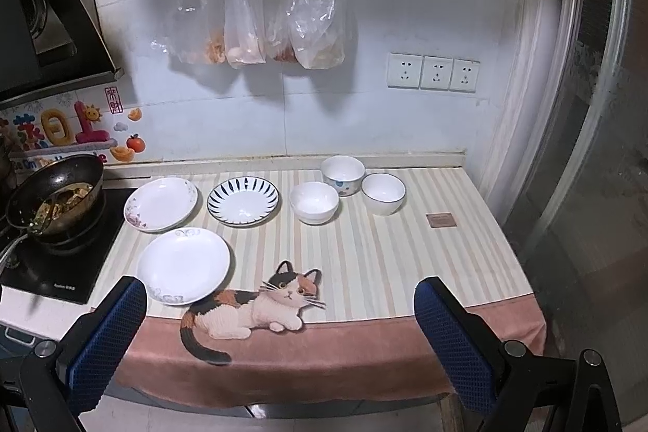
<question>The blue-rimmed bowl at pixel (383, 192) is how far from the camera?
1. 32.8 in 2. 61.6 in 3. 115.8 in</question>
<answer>1</answer>
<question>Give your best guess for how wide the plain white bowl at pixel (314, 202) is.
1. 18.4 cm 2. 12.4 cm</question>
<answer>2</answer>
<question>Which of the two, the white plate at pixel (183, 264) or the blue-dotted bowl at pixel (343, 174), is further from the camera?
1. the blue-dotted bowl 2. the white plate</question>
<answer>1</answer>
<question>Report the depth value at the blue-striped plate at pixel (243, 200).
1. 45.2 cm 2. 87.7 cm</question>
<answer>2</answer>
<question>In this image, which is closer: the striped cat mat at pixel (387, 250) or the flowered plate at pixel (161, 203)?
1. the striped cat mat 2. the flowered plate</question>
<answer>1</answer>
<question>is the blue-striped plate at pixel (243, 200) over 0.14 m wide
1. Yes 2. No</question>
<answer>1</answer>
